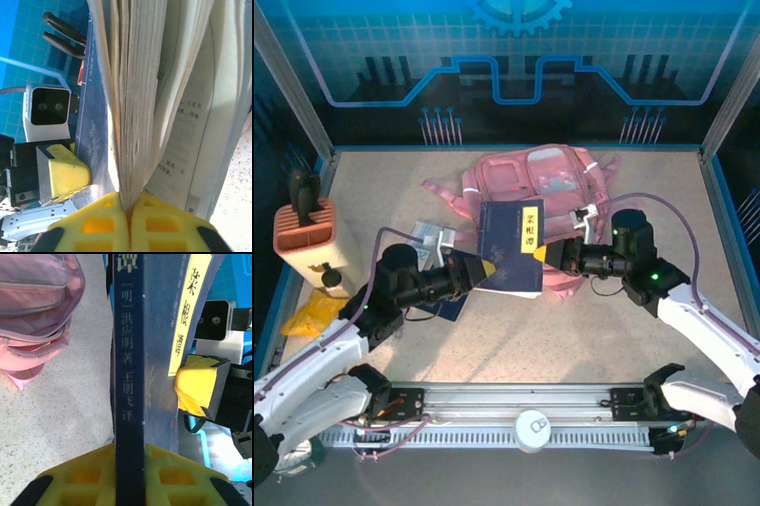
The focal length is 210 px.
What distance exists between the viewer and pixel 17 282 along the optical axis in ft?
0.81

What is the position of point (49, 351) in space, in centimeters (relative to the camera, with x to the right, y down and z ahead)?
(-11.3, -4.3, 30.4)

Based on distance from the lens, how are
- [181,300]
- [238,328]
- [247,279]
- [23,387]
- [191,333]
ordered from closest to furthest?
[181,300], [191,333], [238,328], [23,387], [247,279]

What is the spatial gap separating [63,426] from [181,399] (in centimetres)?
29.0

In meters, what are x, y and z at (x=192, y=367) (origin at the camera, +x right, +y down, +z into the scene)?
(0.054, -0.010, 0.165)

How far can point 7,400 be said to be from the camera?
29.7cm

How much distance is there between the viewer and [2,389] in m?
0.29

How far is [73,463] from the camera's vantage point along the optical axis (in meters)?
0.07

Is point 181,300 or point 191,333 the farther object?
point 191,333

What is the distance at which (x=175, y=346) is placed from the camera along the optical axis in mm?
145

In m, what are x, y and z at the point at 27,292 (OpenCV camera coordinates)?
(-0.135, -0.120, 0.278)

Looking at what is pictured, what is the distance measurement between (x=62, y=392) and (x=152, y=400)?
0.32 meters

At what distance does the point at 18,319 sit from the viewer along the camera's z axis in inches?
10.60

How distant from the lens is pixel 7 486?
27.6cm

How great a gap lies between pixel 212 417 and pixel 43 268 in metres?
0.30

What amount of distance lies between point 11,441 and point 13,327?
16.1cm

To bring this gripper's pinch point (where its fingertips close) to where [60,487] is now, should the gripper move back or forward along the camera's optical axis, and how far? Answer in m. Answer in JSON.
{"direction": "back", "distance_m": 0.036}

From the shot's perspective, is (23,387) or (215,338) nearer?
(215,338)

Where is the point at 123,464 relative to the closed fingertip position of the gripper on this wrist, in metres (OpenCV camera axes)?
(-0.003, -0.010, -0.034)

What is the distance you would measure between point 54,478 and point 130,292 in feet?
0.20

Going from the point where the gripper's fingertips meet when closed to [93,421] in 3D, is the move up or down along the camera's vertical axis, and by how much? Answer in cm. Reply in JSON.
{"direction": "down", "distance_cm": 6.8}

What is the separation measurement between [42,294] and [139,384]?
310 mm

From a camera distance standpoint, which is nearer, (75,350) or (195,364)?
(195,364)

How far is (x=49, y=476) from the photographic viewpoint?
0.206ft

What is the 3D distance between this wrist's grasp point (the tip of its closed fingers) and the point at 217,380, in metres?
0.11

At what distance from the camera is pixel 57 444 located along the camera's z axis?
14.84 inches

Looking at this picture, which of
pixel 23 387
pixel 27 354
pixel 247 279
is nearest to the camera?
pixel 27 354
